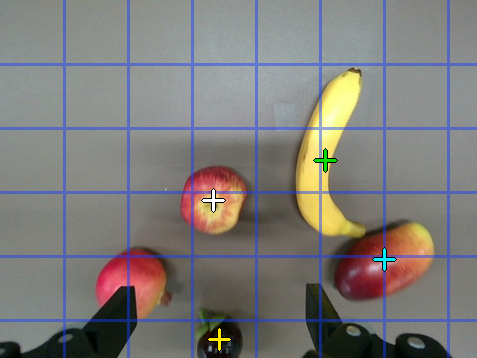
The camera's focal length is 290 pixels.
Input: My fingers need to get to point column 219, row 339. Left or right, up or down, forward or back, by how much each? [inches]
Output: left by 0.6 in; down by 5.7 in; forward by 6.9 in
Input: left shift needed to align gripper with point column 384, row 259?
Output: no
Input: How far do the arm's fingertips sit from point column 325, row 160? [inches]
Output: around 7.5 in
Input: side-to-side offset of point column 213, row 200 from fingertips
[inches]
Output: left by 0.7 in
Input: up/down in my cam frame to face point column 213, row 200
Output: up
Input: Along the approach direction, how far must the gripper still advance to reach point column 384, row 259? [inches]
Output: around 5.7 in
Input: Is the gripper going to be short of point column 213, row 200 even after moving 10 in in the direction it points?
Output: no
